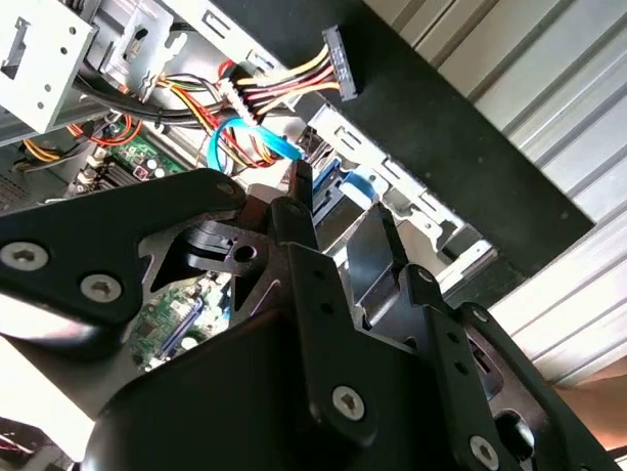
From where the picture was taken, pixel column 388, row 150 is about 6.6 in away.
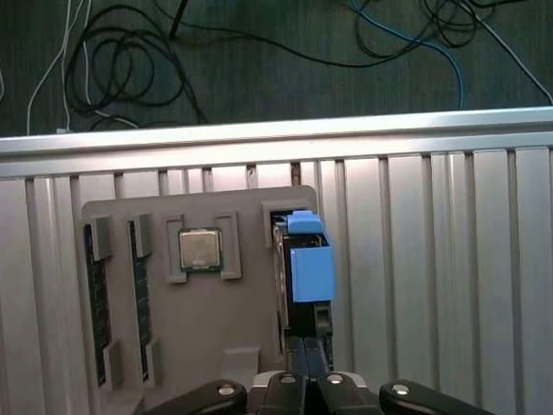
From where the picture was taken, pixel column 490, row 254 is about 13.4 in away.
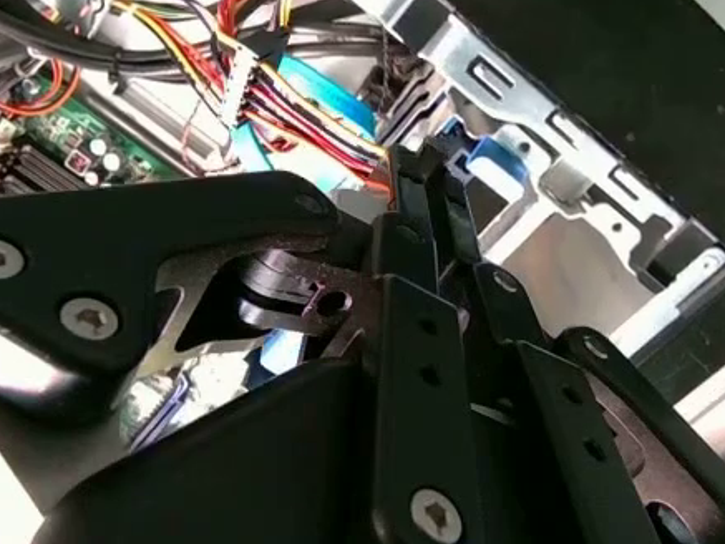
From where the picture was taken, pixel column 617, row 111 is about 6.1 in away.
